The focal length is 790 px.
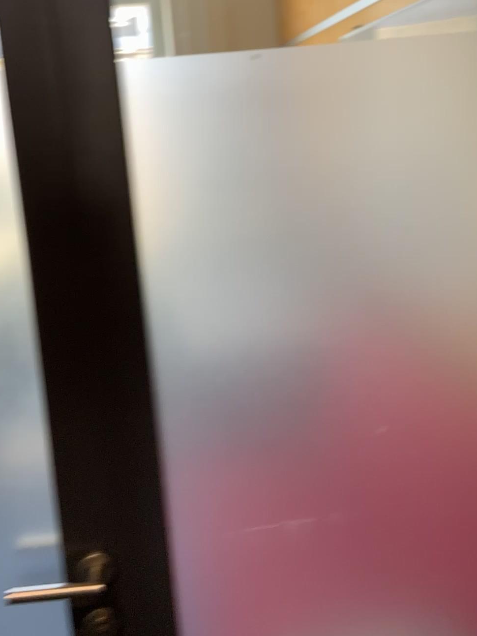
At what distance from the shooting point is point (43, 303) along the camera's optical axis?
3.61 feet

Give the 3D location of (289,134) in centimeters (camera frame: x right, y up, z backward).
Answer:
(7, 26, -111)

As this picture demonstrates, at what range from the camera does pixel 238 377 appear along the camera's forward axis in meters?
1.17

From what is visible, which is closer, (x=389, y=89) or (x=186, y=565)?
(x=389, y=89)

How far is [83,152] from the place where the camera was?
3.43 feet

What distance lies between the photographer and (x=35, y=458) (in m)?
1.17

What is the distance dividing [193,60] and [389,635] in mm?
931

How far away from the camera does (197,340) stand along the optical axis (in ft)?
3.77

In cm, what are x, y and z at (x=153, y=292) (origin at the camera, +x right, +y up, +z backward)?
(-12, 4, -112)

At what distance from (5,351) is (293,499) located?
480mm

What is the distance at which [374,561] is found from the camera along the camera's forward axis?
1.26m

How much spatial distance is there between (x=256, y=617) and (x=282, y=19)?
3.81 meters

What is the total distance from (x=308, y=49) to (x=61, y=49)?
1.16 feet

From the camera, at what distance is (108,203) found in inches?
41.5

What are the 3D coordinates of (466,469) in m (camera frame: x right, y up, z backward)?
(0.35, -0.23, -1.26)

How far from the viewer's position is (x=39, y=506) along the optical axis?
3.89 feet

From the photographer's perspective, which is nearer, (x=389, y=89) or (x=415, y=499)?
(x=389, y=89)

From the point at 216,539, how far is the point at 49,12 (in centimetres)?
79

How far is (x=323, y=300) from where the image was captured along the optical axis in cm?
116

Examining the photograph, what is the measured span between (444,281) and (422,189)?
0.47ft
